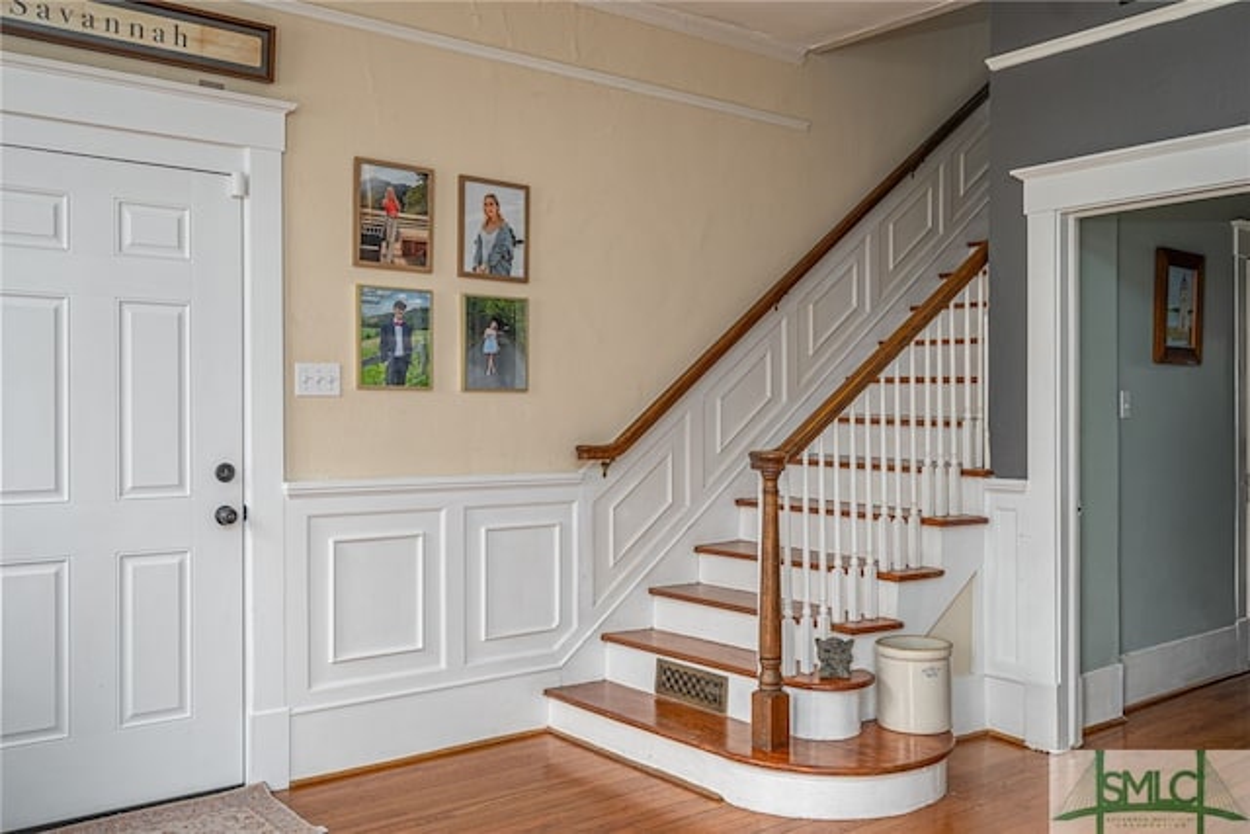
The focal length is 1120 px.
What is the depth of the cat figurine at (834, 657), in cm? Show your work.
Edge pixels: (834, 635), (834, 679)
Physical size ≈ 14.8 cm
Apparent size = 679 − 635 = 44 px
Distance = focal length × physical size / apparent size = 1120 × 14.8 / 44 = 376.7 cm
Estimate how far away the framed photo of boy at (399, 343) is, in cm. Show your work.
Edge pixels: (394, 288), (394, 389)
Physical size ≈ 36.3 cm
Apparent size = 389 − 288 = 101 px
Distance = focal length × physical size / apparent size = 1120 × 36.3 / 101 = 402.5 cm
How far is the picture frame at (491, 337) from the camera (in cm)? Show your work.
Edge pixels: (495, 296), (495, 391)
Physical size ≈ 36.3 cm
Apparent size = 391 − 296 = 95 px
Distance = focal length × physical size / apparent size = 1120 × 36.3 / 95 = 428.0 cm
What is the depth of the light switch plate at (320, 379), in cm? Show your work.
Edge pixels: (294, 379), (341, 379)
Physical size ≈ 16.2 cm
Apparent size = 341 − 294 = 47 px
Distance = focal length × physical size / apparent size = 1120 × 16.2 / 47 = 386.0 cm
